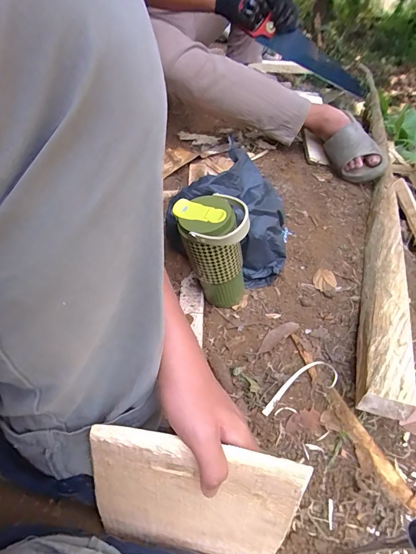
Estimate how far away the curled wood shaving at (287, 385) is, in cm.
51.0
